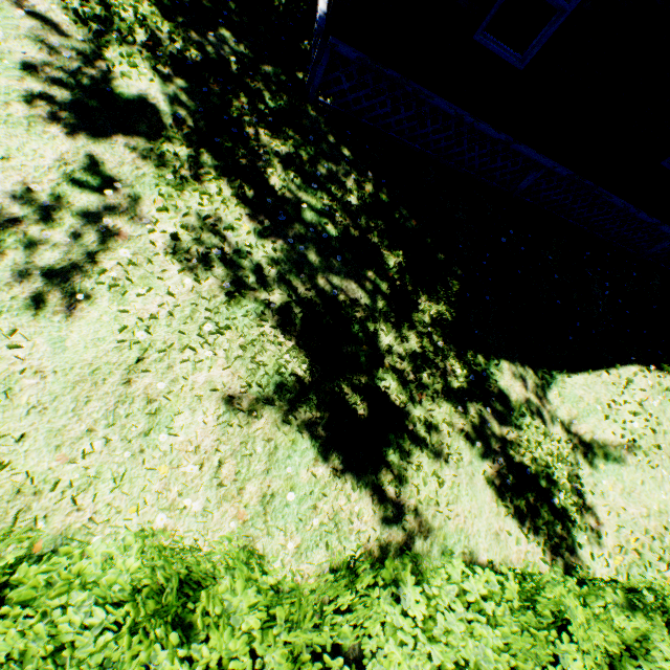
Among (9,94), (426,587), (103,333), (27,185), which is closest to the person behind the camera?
(426,587)

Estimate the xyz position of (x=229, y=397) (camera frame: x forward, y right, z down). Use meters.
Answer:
(3.61, -1.13, 0.67)

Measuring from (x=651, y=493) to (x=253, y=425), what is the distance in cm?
620

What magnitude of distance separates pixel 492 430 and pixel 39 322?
18.5 feet

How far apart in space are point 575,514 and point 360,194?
6024mm

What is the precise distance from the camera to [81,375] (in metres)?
3.13

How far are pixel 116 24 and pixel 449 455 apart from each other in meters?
7.77

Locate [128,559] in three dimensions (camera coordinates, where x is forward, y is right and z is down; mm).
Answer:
(1542, -952, 1034)

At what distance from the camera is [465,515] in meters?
4.24

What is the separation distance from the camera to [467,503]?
14.2 feet

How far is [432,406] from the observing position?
4.67 meters

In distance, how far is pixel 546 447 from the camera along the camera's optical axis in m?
5.25

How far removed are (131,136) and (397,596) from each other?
5.63m

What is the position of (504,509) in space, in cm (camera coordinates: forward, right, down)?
(452, 228, 235)

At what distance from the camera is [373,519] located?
3750mm

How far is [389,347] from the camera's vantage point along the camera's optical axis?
4664 millimetres

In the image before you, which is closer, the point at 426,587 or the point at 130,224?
the point at 426,587

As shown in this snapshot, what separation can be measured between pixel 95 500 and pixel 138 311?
5.92 feet

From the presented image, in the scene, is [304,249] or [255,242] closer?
[255,242]

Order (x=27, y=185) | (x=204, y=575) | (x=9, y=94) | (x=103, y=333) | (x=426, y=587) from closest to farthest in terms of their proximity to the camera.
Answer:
(x=426, y=587)
(x=204, y=575)
(x=103, y=333)
(x=27, y=185)
(x=9, y=94)

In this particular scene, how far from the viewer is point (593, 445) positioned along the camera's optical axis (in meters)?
5.53

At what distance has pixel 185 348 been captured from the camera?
3.59 m

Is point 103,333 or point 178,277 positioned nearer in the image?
point 103,333
